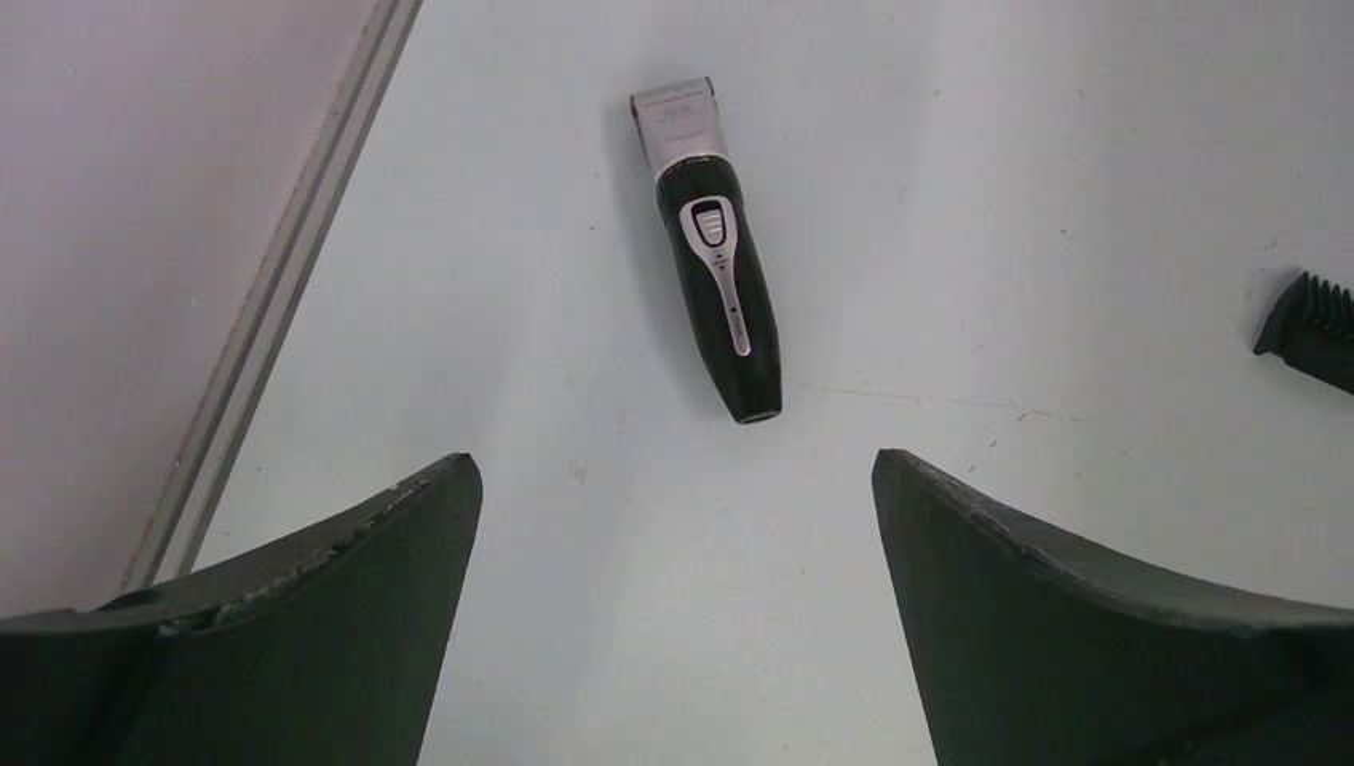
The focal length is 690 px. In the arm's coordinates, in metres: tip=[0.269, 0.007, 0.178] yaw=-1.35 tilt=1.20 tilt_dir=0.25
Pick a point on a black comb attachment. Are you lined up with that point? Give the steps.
Black comb attachment: at (1310, 326)
Where the gripper would land, going straight down: (705, 545)
Gap right in the picture ≈ 0.275 m
Gap up in the picture ≈ 0.094 m
Picture right, in the arm's axes = (cos(yaw), sin(yaw)) = (cos(-1.35), sin(-1.35)) = (0.219, -0.976)
Picture up, in the arm's axes = (-sin(yaw), cos(yaw)) = (0.976, 0.219)
Move = gap right × picture right + gap up × picture up = 0.275 × (0.219, -0.976) + 0.094 × (0.976, 0.219) = (0.152, -0.248) m
Goal = tip + move = (0.269, 0.007) + (0.152, -0.248) = (0.421, -0.241) m
Distance to move = √(0.152² + (-0.248)²) = 0.291 m
Lined up (within 0.02 m)? 0.291 ≥ 0.02, so no
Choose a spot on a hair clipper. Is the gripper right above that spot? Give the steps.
Hair clipper: at (674, 110)
Where the gripper would land, going straight down: (705, 545)
Gap right in the picture ≈ -0.013 m
Gap up in the picture ≈ 0.209 m
Picture right, in the arm's axes = (cos(yaw), sin(yaw)) = (cos(-1.35), sin(-1.35)) = (0.219, -0.976)
Picture up, in the arm's axes = (-sin(yaw), cos(yaw)) = (0.976, 0.219)
Move = gap right × picture right + gap up × picture up = -0.013 × (0.219, -0.976) + 0.209 × (0.976, 0.219) = (0.201, 0.058) m
Goal = tip + move = (0.269, 0.007) + (0.201, 0.058) = (0.470, 0.065) m
Distance to move = √(0.201² + 0.058²) = 0.209 m
Lined up (within 0.02 m)? 0.209 ≥ 0.02, so no
